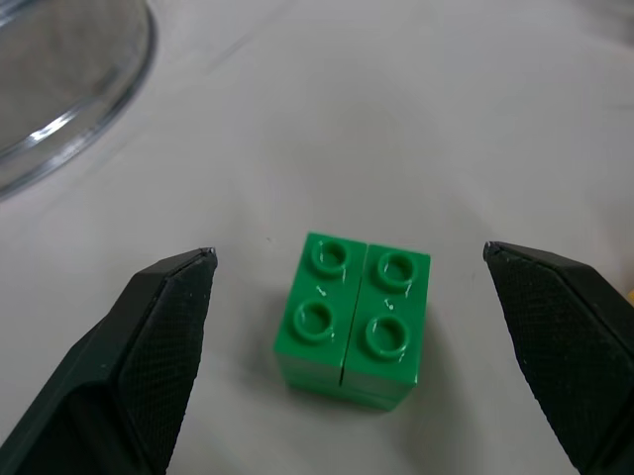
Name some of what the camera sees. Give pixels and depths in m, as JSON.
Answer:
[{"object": "green cube", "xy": [359, 320], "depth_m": 0.098}]

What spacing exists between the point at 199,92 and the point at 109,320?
6.37 inches

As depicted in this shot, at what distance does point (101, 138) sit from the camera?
18.4 cm

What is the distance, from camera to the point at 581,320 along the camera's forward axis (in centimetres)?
6.6

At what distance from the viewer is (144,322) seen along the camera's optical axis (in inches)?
2.56

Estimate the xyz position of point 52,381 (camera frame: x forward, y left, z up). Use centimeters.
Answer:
(5.7, 3.9, -2.1)

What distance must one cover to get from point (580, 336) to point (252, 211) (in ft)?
0.38

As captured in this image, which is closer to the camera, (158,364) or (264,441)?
(158,364)

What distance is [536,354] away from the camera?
7.9 centimetres

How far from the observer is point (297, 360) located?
95mm

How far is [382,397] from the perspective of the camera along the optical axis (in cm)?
10.4

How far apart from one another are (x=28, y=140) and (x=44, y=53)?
37 mm

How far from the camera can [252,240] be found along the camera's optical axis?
144 mm

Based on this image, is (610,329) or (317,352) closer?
(610,329)

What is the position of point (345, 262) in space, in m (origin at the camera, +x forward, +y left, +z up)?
(0.104, -0.007, -0.006)

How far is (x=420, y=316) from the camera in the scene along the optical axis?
3.88 inches

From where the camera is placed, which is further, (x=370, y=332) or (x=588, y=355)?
(x=370, y=332)

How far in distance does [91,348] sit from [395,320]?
6.4 centimetres
